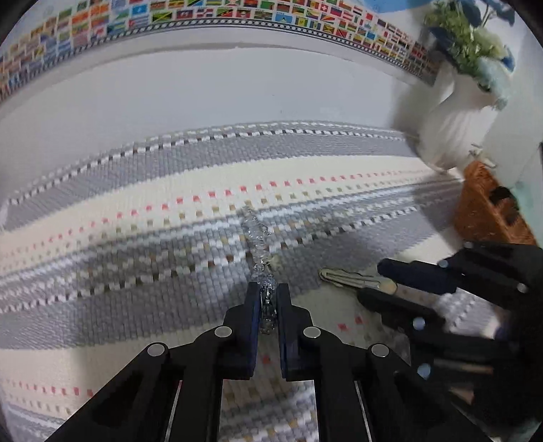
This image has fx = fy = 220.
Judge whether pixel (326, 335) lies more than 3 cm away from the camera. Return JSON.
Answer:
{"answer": true}
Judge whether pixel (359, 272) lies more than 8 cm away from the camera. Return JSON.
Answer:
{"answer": true}
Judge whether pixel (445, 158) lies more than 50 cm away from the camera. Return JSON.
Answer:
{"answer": false}
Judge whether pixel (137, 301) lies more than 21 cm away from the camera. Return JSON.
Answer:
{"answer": false}
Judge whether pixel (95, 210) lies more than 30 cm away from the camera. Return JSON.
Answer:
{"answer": false}
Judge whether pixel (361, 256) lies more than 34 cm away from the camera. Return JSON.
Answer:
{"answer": false}
